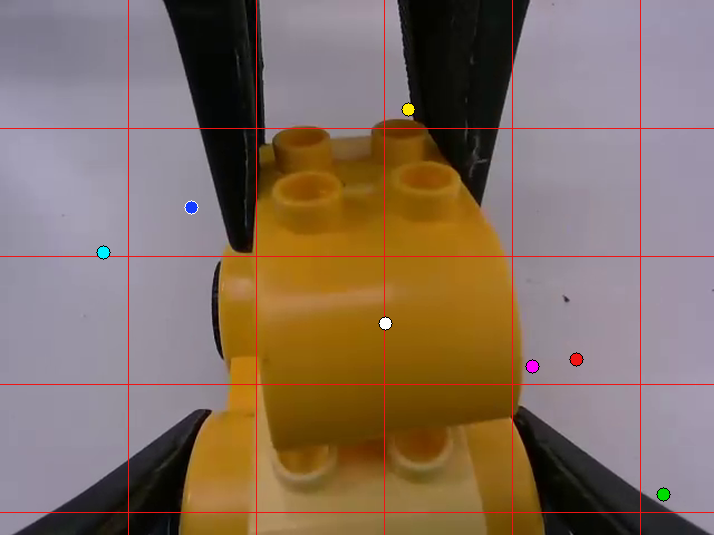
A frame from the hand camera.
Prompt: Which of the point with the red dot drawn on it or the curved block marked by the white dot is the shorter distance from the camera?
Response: The curved block marked by the white dot.

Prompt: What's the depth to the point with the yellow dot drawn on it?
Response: 21.3 cm.

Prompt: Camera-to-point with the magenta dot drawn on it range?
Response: 11.9 cm.

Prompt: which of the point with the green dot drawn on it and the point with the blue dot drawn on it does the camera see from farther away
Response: The point with the blue dot drawn on it.

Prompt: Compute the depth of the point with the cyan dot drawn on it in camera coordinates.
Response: 14.6 cm.

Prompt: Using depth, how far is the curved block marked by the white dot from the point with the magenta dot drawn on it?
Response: 8.2 cm.

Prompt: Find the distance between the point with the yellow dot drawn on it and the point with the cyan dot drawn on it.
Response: 14.8 cm.

